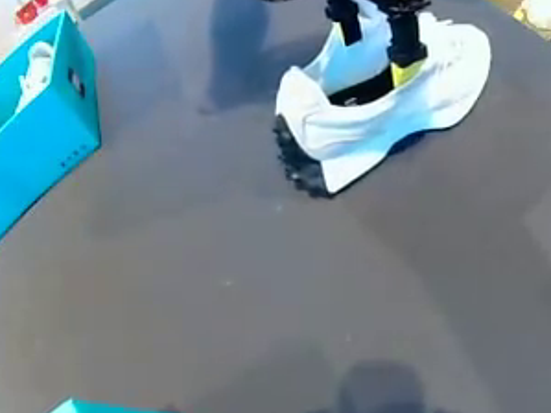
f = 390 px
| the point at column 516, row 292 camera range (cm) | 28.4 |
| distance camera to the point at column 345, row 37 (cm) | 35.4 |
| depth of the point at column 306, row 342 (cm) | 31.6 |
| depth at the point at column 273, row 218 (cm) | 39.1 |
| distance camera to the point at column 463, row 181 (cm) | 35.5 |
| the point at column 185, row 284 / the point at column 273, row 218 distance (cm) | 11.1 |
